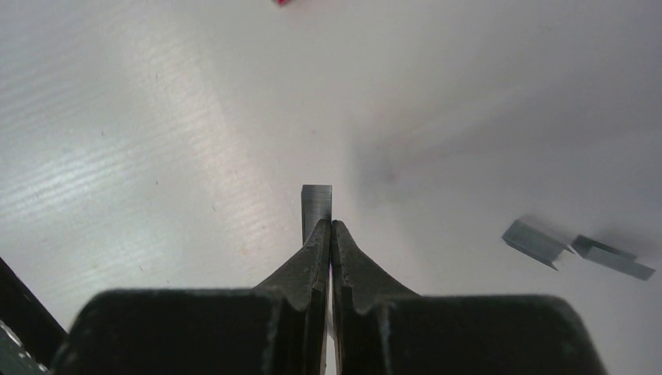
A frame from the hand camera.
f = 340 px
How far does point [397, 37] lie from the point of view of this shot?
Approx. 14.8 cm.

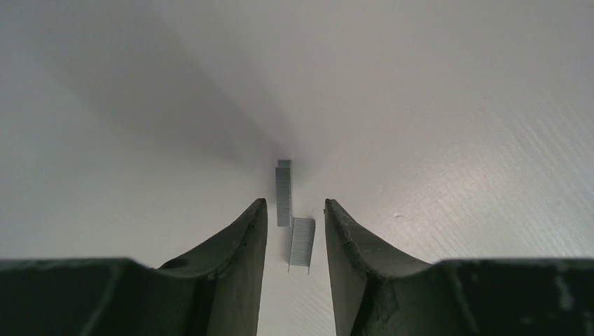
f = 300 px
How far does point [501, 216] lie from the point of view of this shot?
Approx. 17.4 cm.

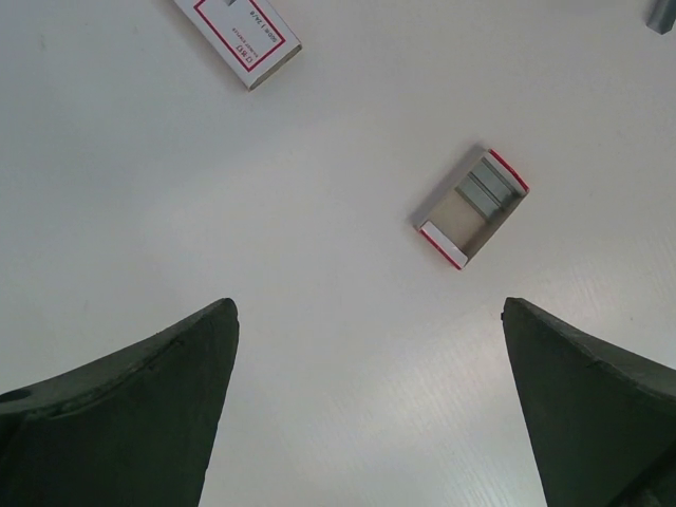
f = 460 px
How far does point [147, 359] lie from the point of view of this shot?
Approx. 9.7 cm.

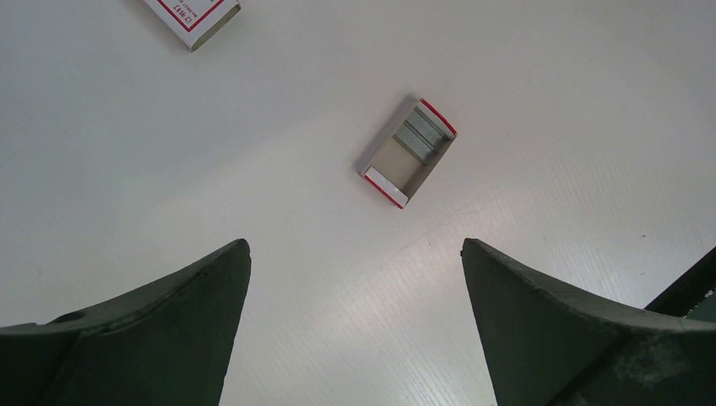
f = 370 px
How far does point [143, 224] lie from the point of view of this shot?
Approx. 21.6 cm.

